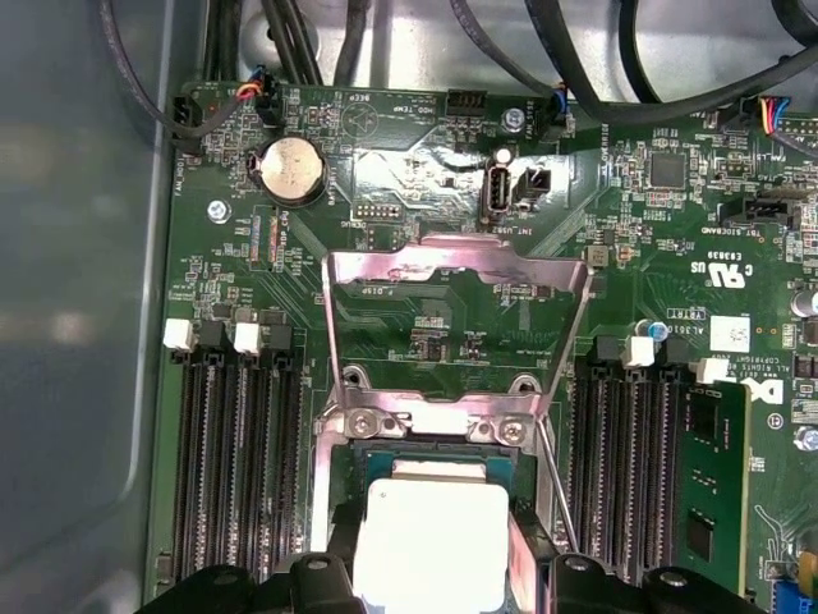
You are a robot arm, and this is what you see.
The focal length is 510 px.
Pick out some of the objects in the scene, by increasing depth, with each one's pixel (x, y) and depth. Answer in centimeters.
1. black cable: [110, 30]; 12.6 cm
2. black cable: [511, 67]; 12.7 cm
3. black cable: [787, 67]; 15.3 cm
4. metal CPU socket bracket: [354, 409]; 15.9 cm
5. black RAM slot: [639, 394]; 15.9 cm
6. black RAM slot: [183, 522]; 15.9 cm
7. black RAM slot: [600, 472]; 16.0 cm
8. black RAM slot: [251, 406]; 16.0 cm
9. black RAM slot: [284, 476]; 16.0 cm
10. black RAM slot: [582, 388]; 16.1 cm
11. green motherboard: [702, 229]; 16.5 cm
12. black cable: [629, 51]; 17.3 cm
13. black cable: [276, 26]; 17.7 cm
14. black cable: [294, 22]; 17.7 cm
15. black cable: [348, 58]; 18.1 cm
16. black cable: [211, 41]; 18.2 cm
17. black cable: [229, 19]; 18.3 cm

